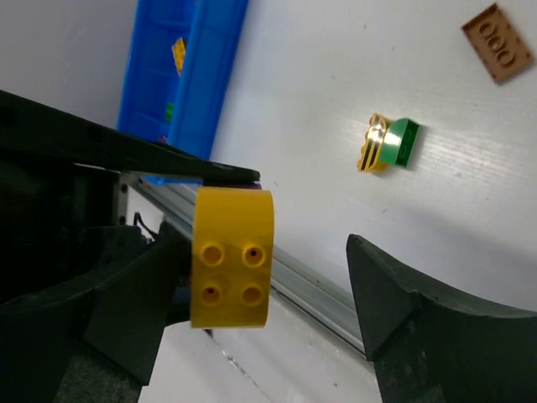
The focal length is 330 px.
sideways alignment to the blue tray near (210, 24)	Left 3.7 inches
the blue tray forward distance from tips along the approach axis	16.5 inches
